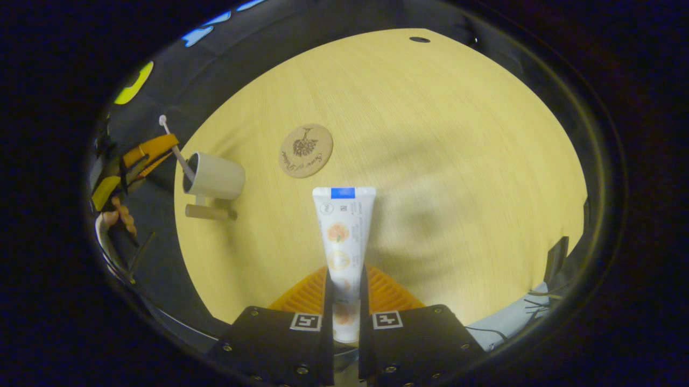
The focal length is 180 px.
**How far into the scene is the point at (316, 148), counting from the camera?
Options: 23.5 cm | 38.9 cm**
23.5 cm

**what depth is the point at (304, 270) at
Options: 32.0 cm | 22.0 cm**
22.0 cm

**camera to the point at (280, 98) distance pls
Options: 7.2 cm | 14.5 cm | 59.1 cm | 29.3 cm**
29.3 cm

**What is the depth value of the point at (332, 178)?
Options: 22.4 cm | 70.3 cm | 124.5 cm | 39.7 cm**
22.4 cm

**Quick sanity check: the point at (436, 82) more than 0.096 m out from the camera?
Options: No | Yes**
Yes

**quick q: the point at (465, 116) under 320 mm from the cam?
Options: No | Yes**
Yes

